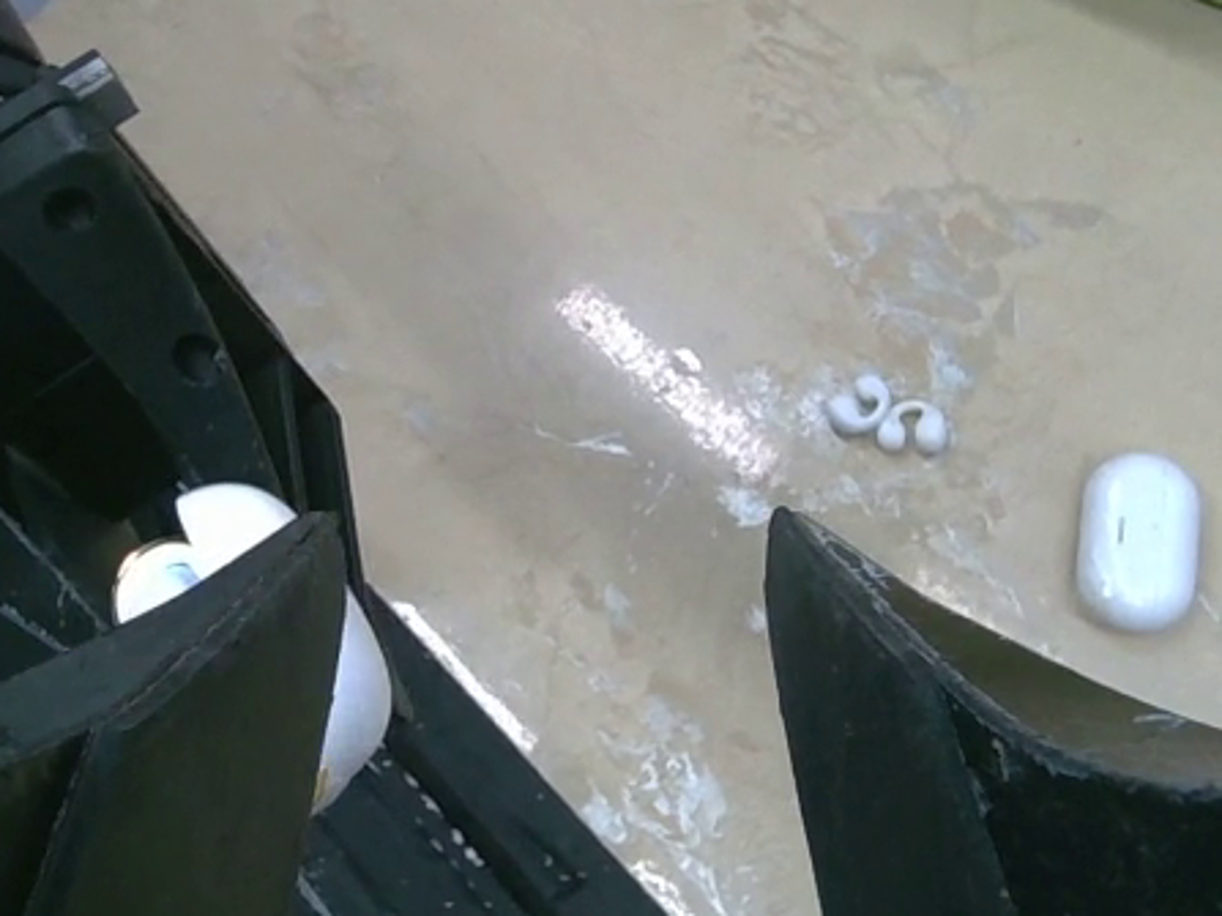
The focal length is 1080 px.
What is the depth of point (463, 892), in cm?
43.3
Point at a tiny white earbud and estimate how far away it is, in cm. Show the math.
Position in the image: (857, 414)
Edge pixels: (835, 430), (886, 385)
Size in pixels = sqrt((886 - 835)**2 + (430 - 385)**2) = 68 px
Real size ~ 2.9 cm
Depth = focal length * real size / size in pixels = 1080 * 2.9 / 68 = 46.1 cm
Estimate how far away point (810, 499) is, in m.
0.452
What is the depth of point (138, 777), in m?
0.077
